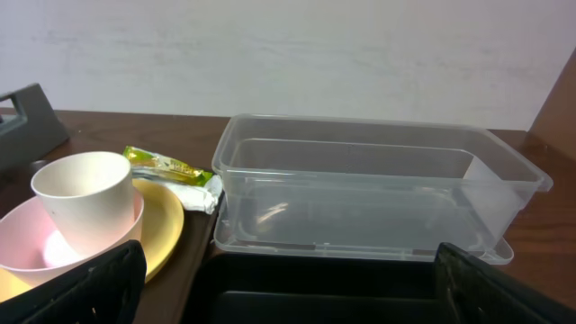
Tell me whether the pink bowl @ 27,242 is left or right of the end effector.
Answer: left
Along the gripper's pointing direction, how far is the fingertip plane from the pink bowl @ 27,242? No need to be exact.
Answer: approx. 5 in
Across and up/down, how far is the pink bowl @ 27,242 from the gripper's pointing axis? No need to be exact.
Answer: 9 in to the left, then 4 in down
